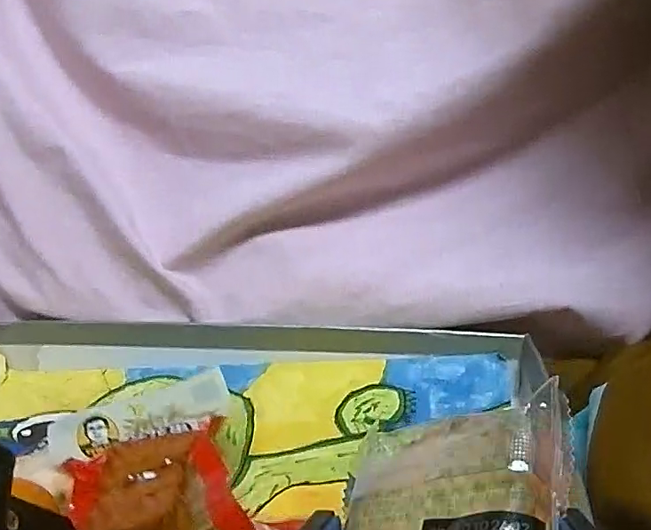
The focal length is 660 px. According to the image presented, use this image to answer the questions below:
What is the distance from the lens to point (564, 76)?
0.370 metres

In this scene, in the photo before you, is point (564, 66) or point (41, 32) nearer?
point (564, 66)

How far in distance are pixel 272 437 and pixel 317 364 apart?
6.2 centimetres

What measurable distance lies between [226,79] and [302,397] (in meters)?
0.192

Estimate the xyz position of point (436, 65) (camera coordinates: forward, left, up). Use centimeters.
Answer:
(36.9, -6.0, 11.7)

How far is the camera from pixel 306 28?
39.2cm

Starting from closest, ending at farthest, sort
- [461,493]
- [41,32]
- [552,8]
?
1. [461,493]
2. [552,8]
3. [41,32]

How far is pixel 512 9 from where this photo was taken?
0.372 metres

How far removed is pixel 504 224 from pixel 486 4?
0.141 m

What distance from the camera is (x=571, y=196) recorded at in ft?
1.204

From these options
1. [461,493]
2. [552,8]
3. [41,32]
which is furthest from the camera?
[41,32]

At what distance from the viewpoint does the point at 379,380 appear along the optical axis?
0.341 m

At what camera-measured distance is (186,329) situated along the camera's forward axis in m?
0.372

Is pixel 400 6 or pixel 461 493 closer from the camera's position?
pixel 461 493

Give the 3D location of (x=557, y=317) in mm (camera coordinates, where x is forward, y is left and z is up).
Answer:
(332, -121, -26)

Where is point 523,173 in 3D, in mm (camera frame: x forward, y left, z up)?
(378, -115, 56)

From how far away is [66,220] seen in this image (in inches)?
15.30

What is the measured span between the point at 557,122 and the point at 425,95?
8.7 centimetres

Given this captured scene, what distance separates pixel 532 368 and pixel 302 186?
160 millimetres

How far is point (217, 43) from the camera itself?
15.52 inches

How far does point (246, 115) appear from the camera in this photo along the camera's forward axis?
1.233ft

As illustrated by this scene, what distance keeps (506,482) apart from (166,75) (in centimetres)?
34.1
